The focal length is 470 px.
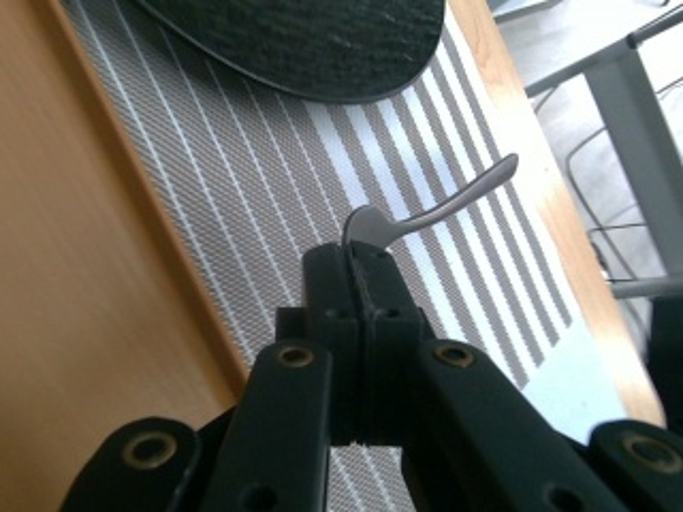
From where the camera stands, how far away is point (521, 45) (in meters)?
2.367

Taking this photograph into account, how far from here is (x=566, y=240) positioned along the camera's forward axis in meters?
0.334

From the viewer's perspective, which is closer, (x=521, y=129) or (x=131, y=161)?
(x=131, y=161)

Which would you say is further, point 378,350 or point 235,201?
point 235,201

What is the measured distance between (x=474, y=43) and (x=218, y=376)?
0.881 feet

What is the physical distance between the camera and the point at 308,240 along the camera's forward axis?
0.187m

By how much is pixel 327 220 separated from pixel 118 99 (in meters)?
0.091

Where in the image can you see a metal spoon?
[468,195]

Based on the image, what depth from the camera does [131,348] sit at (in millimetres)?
134

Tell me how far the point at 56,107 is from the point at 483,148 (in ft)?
0.753

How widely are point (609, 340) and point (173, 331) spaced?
32.7cm

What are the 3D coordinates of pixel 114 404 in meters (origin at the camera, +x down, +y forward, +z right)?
(0.043, 0.128, -0.065)

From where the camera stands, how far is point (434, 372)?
7.1 centimetres

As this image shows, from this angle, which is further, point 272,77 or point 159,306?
point 272,77

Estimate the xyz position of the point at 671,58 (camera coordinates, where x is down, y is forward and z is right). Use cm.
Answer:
(-130.5, 323.7, 216.5)

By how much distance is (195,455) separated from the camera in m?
0.055

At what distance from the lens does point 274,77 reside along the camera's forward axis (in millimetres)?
166

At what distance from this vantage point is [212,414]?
0.145 meters
